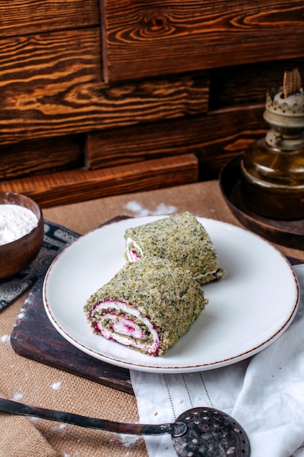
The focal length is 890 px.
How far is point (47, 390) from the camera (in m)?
0.850
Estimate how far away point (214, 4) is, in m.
1.098
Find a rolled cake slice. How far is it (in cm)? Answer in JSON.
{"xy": [146, 306], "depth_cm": 83.3}
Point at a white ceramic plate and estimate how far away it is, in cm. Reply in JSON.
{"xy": [213, 330], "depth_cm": 87.4}
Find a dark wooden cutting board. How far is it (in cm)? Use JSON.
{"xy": [57, 348], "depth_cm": 88.1}
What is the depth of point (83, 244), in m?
0.993
